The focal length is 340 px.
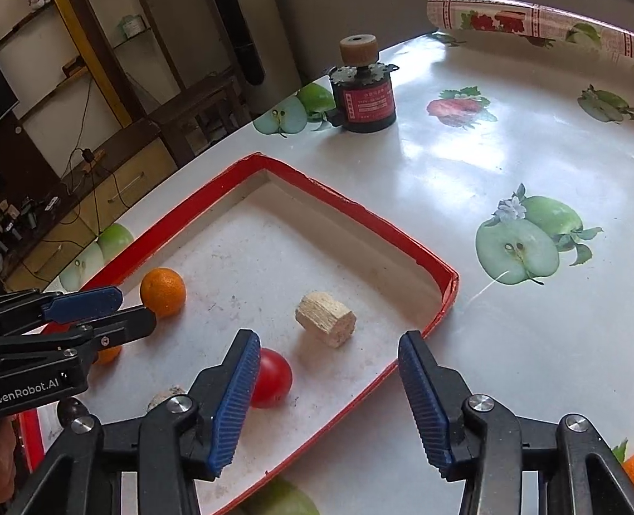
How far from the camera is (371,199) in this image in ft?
0.847

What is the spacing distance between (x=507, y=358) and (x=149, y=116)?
1.672 m

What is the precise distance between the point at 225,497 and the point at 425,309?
15.7cm

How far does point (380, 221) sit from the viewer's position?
0.659ft

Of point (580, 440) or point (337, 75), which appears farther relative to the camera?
point (337, 75)

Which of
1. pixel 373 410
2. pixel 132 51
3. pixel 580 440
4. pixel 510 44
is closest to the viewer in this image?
pixel 580 440

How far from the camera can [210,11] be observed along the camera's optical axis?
59.38 inches

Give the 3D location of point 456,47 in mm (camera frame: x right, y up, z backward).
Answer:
(200, 303, -398)

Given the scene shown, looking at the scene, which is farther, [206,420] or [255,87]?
[255,87]

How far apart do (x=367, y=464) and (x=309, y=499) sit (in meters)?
0.036

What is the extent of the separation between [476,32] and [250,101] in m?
1.751

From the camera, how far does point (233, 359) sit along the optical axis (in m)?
0.101

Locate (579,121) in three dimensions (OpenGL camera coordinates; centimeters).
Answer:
(27.1, 14.0, -25.7)

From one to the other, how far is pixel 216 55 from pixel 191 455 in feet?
7.006

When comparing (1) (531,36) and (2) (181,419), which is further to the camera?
(1) (531,36)

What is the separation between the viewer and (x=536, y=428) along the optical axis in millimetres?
67

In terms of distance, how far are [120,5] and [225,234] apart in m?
1.928

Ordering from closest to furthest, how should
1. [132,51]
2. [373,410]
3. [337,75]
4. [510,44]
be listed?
[373,410] < [337,75] < [510,44] < [132,51]

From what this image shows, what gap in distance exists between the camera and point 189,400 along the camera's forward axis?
79mm

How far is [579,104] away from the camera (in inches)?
10.75

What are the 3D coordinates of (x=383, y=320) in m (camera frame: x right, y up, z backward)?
(0.038, -0.037, -0.194)

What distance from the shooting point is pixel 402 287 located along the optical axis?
20.4 cm

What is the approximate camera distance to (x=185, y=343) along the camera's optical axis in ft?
0.712
